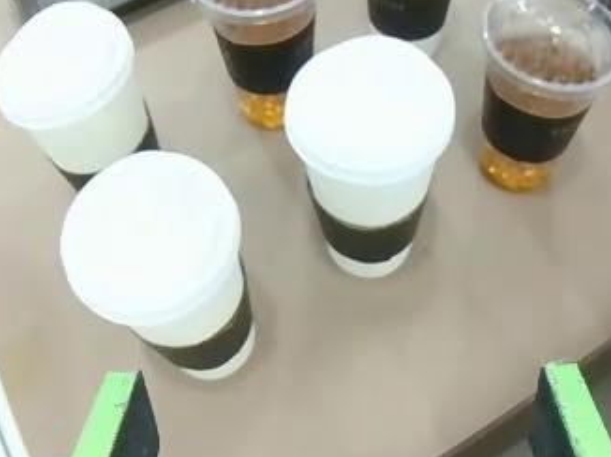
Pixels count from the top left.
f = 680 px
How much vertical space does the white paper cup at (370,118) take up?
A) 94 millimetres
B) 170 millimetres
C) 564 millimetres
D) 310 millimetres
B)
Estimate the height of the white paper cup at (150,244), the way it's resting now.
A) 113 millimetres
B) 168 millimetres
B)
